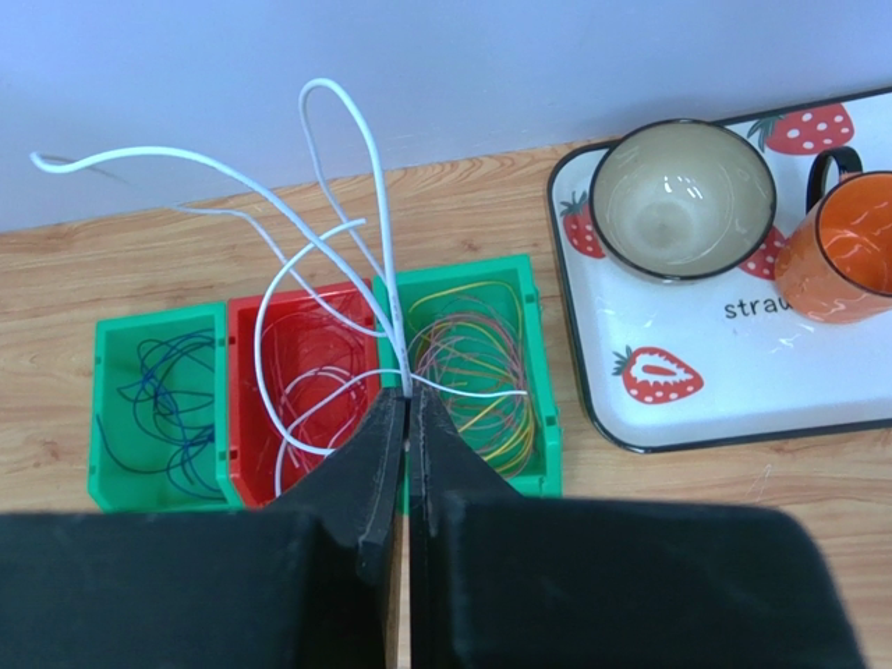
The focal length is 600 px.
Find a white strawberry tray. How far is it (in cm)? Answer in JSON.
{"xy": [711, 370], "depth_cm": 47.1}
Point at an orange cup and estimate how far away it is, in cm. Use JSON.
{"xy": [875, 250], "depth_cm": 45.4}
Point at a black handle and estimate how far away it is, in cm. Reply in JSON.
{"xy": [843, 154], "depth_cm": 41.7}
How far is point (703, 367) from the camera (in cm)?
47.2
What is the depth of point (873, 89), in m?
0.491
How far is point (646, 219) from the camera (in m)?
0.499
